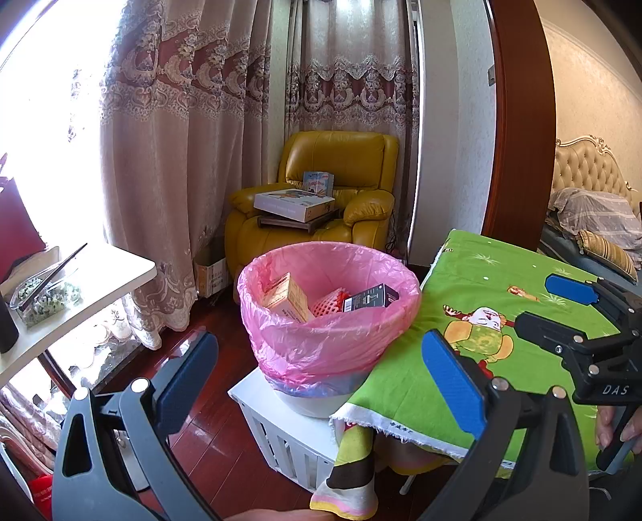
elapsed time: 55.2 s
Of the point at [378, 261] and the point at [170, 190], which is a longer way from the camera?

point at [170, 190]

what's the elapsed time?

The elapsed time is 55.2 s.

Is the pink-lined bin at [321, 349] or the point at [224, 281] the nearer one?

pink-lined bin at [321, 349]

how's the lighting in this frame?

Bright daylight from the left, overexposed at the window

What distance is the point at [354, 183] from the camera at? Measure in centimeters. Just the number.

160.8

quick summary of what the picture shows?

A home interior with two black and blue grippers in front of a pink-lined bin holding small boxes, beside a green cartoon-print cloth, with a mustard armchair and patterned curtains behind.

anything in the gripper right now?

No, the visible jaws look empty

